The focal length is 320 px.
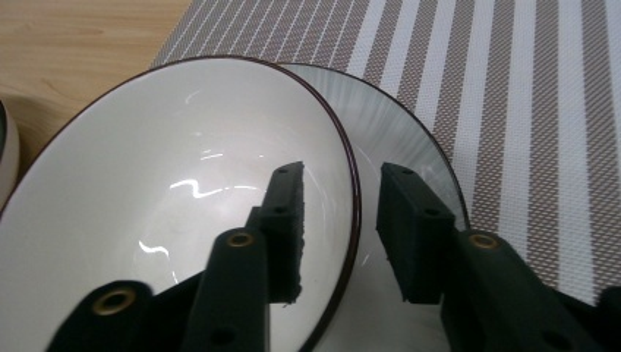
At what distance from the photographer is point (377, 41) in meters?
0.204

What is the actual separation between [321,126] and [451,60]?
127 mm

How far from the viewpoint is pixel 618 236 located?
5.05 inches

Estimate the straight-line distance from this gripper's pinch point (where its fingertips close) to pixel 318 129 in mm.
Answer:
24

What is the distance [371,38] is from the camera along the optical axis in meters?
0.206

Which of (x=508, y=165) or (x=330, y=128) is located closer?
(x=330, y=128)

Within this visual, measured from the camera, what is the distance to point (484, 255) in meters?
0.064

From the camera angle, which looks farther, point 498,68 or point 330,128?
point 498,68

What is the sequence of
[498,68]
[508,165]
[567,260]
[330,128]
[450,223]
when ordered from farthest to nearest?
[498,68] > [508,165] > [567,260] > [330,128] > [450,223]

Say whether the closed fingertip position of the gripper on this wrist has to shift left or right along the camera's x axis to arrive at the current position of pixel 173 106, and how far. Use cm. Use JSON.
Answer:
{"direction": "left", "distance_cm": 6.3}

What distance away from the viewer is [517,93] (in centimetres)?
16.7

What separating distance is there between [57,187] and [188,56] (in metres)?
0.154

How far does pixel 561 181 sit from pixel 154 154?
18.1cm

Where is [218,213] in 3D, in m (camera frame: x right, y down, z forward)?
(-0.046, 0.019, 0.162)

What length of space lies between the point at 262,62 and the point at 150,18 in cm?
22.4

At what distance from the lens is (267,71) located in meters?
0.107

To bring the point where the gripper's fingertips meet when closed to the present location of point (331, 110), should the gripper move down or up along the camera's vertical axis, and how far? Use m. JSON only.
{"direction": "up", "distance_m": 0.024}

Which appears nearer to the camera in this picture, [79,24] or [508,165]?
[508,165]

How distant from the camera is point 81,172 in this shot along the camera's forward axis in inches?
4.68

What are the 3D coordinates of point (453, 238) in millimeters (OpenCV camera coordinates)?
(32, 14, 71)

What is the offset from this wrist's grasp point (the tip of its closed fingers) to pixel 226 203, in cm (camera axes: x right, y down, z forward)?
(-5.1, 0.8, 5.0)

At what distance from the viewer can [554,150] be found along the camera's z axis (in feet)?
0.490

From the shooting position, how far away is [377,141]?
0.151 m

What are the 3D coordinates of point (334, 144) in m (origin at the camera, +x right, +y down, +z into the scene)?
(0.007, -0.009, 0.094)

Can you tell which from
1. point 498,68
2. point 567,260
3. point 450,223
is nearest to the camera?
point 450,223

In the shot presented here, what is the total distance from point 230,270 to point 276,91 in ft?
0.228

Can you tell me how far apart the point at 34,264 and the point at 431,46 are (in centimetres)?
21.7
